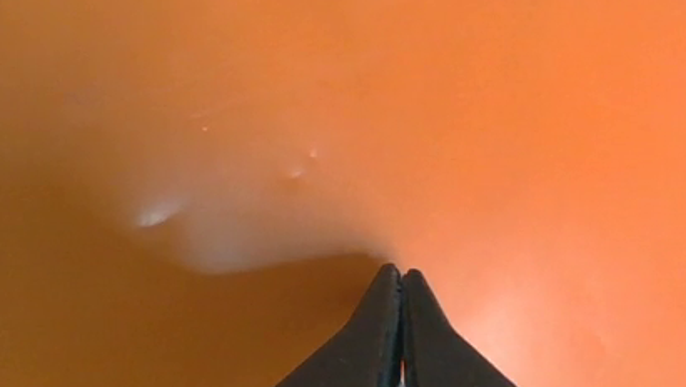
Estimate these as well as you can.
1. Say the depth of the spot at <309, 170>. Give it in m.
About 0.150 metres.
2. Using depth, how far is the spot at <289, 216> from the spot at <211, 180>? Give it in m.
About 0.017 metres.
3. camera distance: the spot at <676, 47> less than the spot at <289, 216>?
No.
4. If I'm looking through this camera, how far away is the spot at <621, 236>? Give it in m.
About 0.173 metres.
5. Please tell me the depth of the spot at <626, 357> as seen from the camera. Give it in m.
About 0.172 metres.
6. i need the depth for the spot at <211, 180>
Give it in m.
About 0.145 metres.
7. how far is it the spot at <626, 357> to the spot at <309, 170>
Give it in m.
About 0.092 metres.
